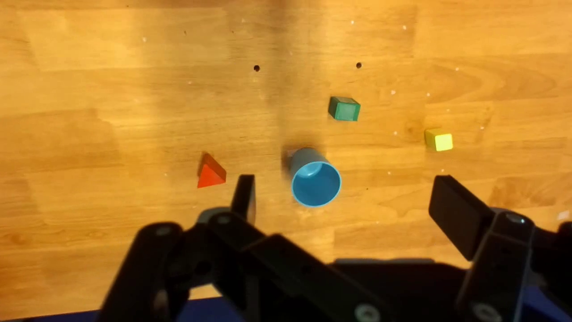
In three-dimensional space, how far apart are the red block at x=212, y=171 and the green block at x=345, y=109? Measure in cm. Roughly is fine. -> 24 centimetres
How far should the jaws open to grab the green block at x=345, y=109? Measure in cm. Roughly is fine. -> 4 centimetres
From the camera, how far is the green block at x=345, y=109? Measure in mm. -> 526 millimetres
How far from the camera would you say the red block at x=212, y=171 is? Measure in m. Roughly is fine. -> 0.54 metres
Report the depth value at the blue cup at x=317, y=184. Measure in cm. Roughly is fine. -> 59 centimetres
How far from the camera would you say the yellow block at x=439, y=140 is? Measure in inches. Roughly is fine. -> 23 inches
